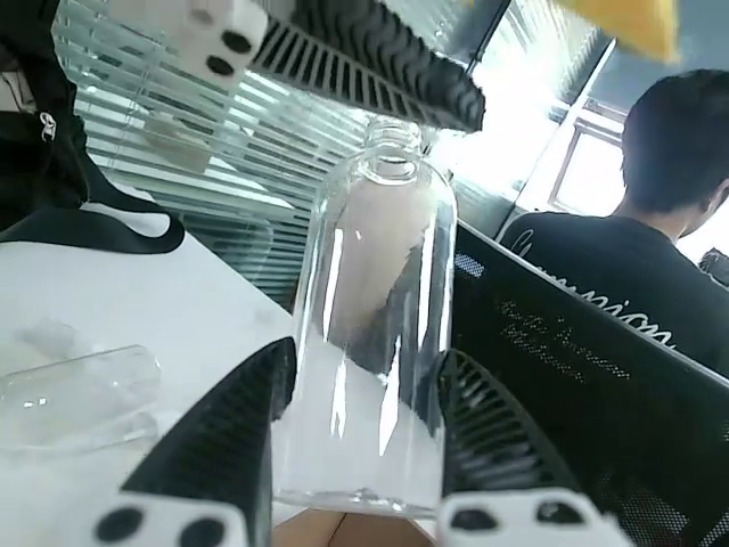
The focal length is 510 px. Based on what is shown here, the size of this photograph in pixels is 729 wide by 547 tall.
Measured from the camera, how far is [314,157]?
137.7 cm

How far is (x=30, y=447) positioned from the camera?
0.27 meters

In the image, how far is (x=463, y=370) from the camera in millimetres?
120

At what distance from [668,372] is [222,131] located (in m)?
0.96

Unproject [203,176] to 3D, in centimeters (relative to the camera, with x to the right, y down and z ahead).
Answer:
(-38.8, -22.1, 116.2)

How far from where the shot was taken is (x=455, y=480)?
0.277 ft

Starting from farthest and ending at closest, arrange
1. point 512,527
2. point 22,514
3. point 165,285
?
point 165,285 > point 22,514 > point 512,527

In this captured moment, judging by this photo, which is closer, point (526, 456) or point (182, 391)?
point (526, 456)

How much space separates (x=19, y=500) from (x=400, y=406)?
0.22 meters

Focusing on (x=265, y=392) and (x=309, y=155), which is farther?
(x=309, y=155)

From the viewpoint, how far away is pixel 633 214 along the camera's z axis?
861 mm

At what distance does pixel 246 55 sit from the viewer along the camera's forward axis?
10.8 centimetres

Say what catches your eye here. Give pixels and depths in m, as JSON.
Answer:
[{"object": "open bottle", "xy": [375, 228], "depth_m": 0.140}]

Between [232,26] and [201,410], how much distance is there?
7.6cm

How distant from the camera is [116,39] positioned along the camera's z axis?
0.85 meters

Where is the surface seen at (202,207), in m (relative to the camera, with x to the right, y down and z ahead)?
(-0.398, -0.152, 1.185)

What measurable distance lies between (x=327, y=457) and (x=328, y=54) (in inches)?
3.77

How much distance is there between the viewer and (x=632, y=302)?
74.8 centimetres
